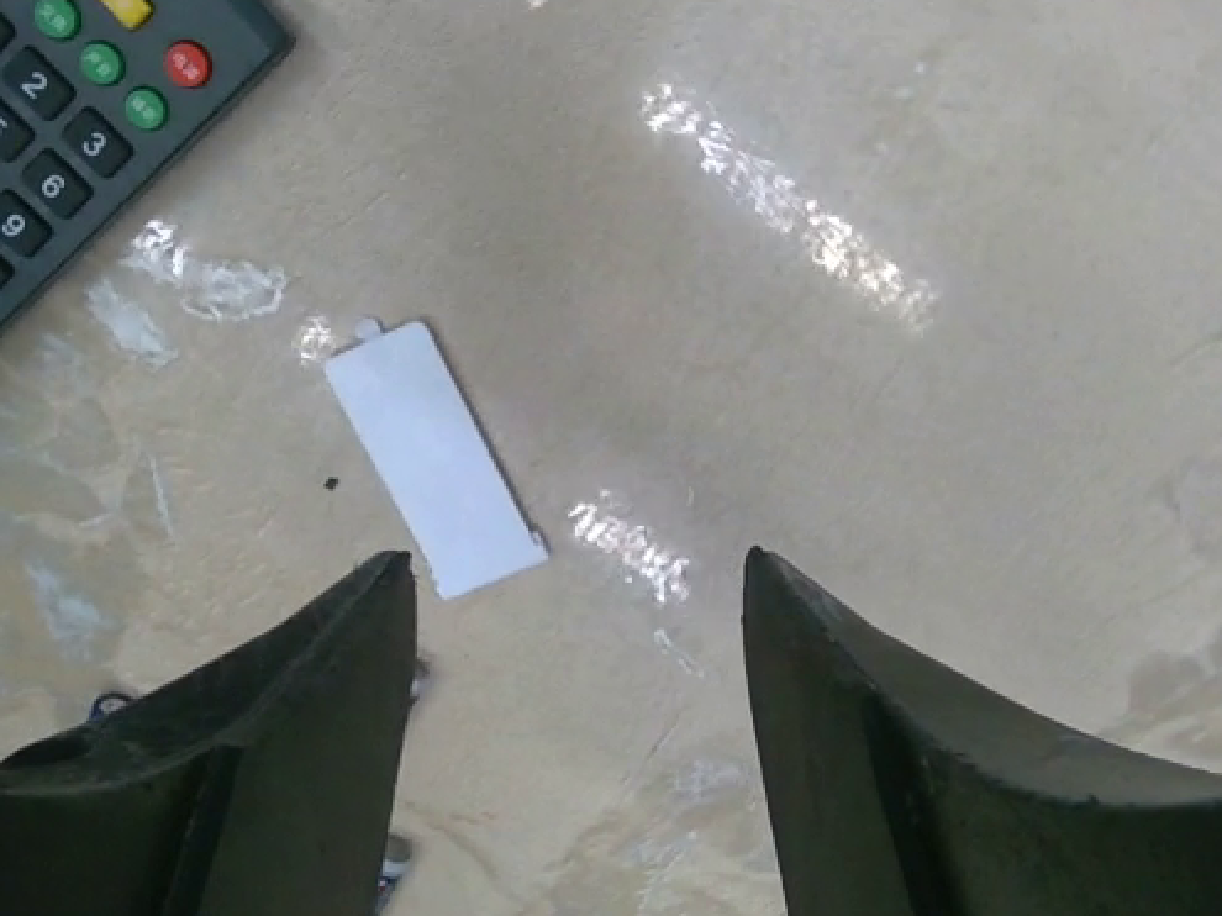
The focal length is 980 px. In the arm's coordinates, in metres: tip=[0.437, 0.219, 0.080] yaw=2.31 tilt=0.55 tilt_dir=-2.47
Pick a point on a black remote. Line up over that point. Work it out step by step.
Black remote: at (82, 35)
Spot straight below the gripper: (569, 439)
Error right in the image ~ -0.083 m
Error up in the image ~ 0.080 m
Image right, in the arm's axes = (cos(yaw), sin(yaw)) = (cos(2.31), sin(2.31)) = (-0.674, 0.739)
Image up, in the arm's axes = (-sin(yaw), cos(yaw)) = (-0.739, -0.674)
Move = error right * image right + error up * image up = -0.083 * (-0.674, 0.739) + 0.080 * (-0.739, -0.674) = (-0.003, -0.115) m
Target = tip + move = (0.437, 0.219) + (-0.003, -0.115) = (0.434, 0.104) m
Distance to move = sqrt((-0.003)**2 + (-0.115)**2) = 0.115 m
Already lined up (within 0.02 m)? 0.115 >= 0.02, so no
